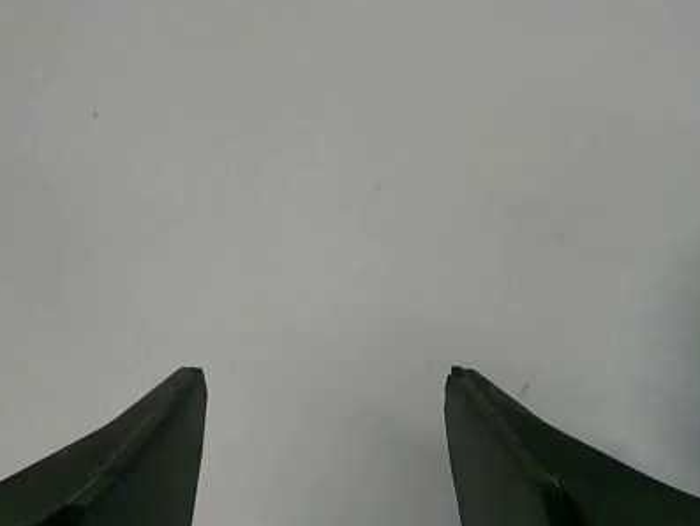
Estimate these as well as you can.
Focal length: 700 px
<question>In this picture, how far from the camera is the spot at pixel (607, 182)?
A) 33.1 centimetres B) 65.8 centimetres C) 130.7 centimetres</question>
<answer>A)</answer>
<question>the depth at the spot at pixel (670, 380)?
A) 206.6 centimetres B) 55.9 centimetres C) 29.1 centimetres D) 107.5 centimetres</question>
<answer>C)</answer>
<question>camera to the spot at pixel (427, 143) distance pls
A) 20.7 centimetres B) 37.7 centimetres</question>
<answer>B)</answer>
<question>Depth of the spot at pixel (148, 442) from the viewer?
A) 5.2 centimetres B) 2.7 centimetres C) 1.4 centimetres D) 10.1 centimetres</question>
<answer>D)</answer>
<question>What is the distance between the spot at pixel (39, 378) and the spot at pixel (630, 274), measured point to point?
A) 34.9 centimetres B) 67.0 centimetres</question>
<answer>A)</answer>
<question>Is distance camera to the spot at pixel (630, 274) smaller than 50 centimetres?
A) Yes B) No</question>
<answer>A)</answer>
